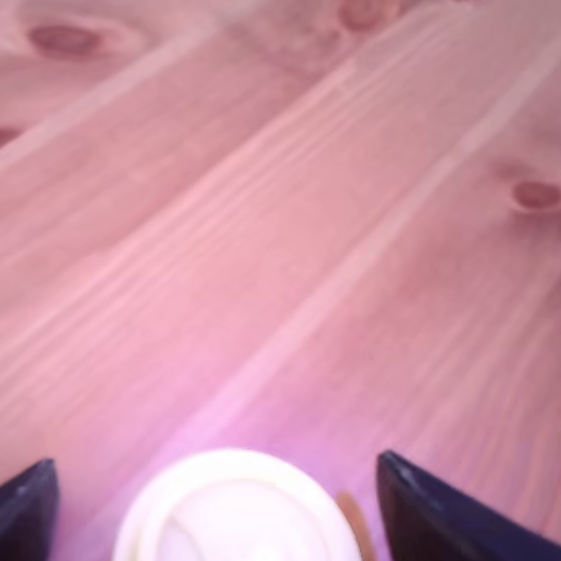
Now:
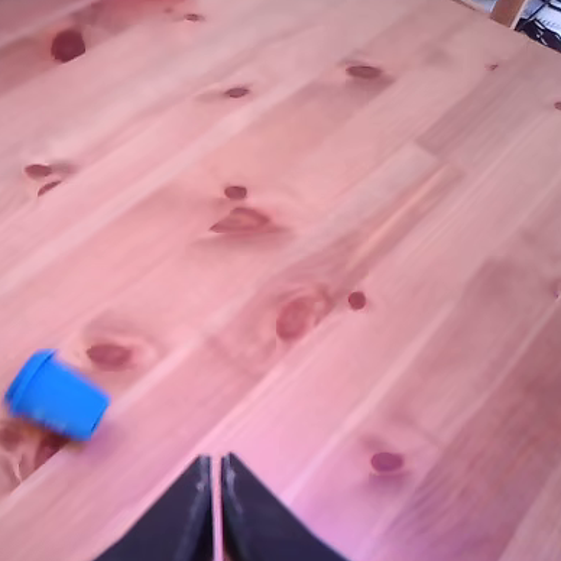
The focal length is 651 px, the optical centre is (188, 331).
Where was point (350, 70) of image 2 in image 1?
out of view
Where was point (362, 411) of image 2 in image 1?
[487, 127]
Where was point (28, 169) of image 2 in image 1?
out of view
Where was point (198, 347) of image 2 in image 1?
[213, 36]
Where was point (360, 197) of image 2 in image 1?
out of view
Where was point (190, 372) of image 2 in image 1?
[200, 67]
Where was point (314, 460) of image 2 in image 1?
[417, 191]
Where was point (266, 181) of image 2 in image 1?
out of view
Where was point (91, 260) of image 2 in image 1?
out of view
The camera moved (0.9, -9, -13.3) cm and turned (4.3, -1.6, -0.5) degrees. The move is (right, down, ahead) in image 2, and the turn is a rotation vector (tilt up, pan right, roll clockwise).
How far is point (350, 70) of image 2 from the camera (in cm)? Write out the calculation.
Same point in image 1: out of view, so can't triangulate
Depth by eye ~ 51.5 cm
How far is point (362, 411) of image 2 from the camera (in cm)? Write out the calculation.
Same point in image 1: (487, 127)
Lens distortion: small
With the camera's turn undone = (487, 127) rotated by (-4.3, 1.6, 0.5) degrees = (505, 180)
Disparity in y = 180 - 411 = -231 px
Pixels from centre = 180 - 331 = -151 px
Depth = (focal length * move down - pixels from centre * move ahead) / disparity = (651 * (-9) - (-151) * (-13.3)) / (-231) = (-5859 - 2008.3) / (-231) = -7867.3 / (-231) = 34.1 cm
